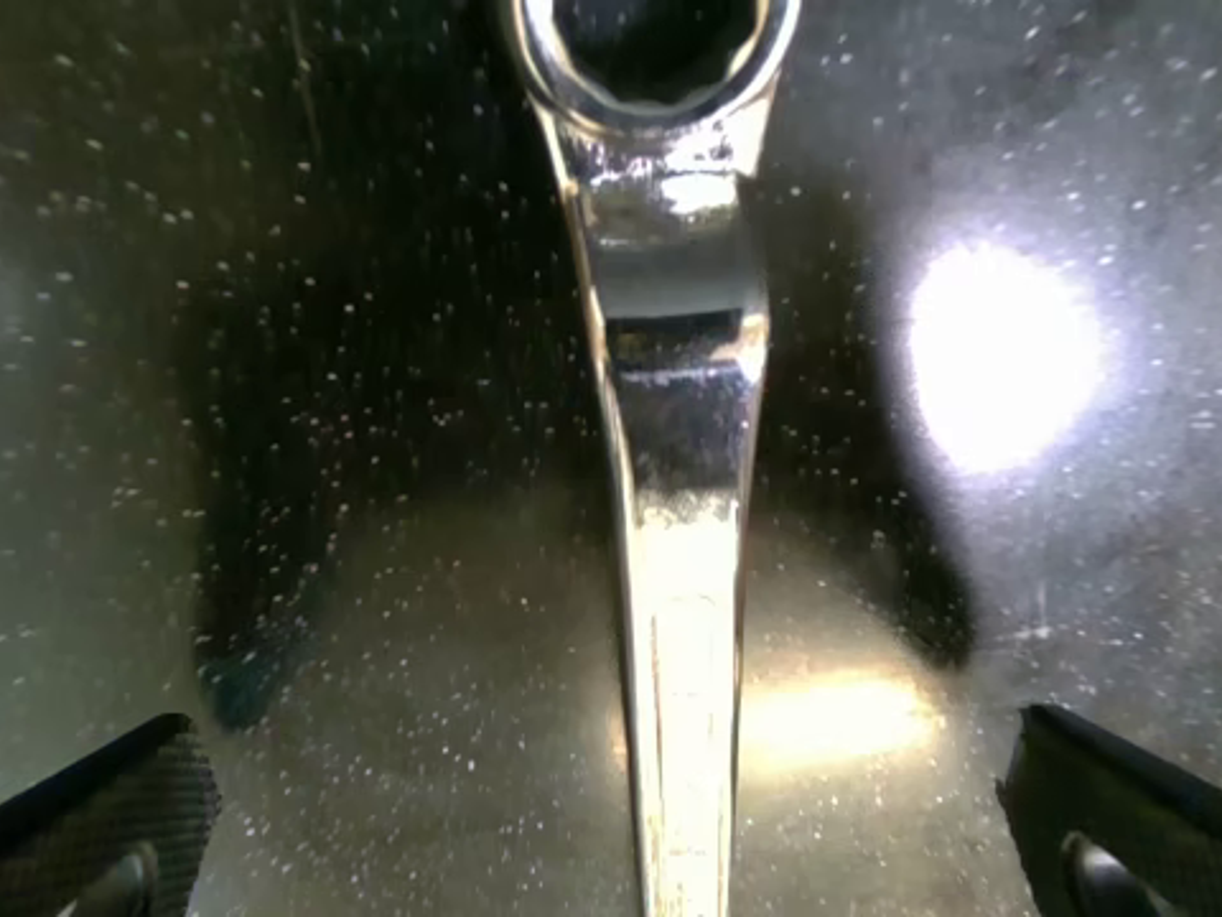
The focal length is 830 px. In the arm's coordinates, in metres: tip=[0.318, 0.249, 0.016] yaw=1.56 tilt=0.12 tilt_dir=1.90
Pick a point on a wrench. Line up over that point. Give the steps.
Wrench: at (653, 161)
Going straight down, the gripper lands at: (587, 714)
Offset right in the image ≈ 0.007 m
Offset up in the image ≈ 0.066 m
Image right, in the arm's axes = (cos(yaw), sin(yaw)) = (cos(1.56), sin(1.56)) = (0.011, 1.000)
Image up, in the arm's axes = (-sin(yaw), cos(yaw)) = (-1.000, 0.011)
Move = offset right × image right + offset up × image up = 0.007 × (0.011, 1.000) + 0.066 × (-1.000, 0.011) = (-0.066, 0.008) m
Goal = tip + move = (0.318, 0.249) + (-0.066, 0.008) = (0.252, 0.257) m
Distance to move = √((-0.066)² + 0.008²) = 0.066 m
Already lined up (within 0.02 m)? 0.066 ≥ 0.02, so no
